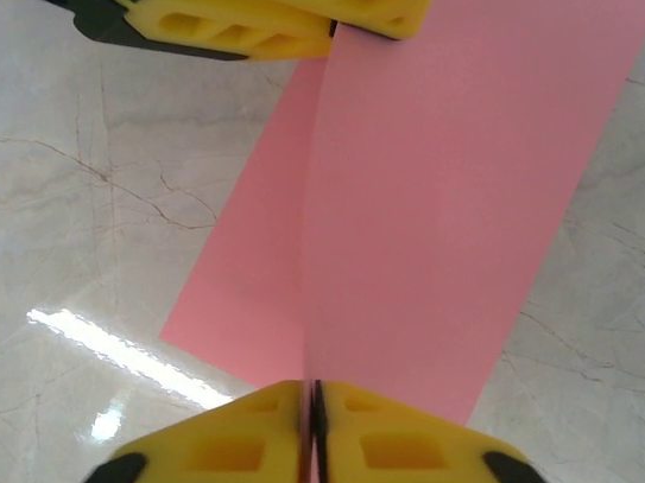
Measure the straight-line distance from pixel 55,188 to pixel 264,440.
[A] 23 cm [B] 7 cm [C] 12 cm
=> C
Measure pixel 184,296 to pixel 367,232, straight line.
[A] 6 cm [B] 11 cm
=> A
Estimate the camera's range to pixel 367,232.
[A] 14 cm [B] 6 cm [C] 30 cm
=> A
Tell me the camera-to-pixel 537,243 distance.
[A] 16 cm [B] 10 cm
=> A
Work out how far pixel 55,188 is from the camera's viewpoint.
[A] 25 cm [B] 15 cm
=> B
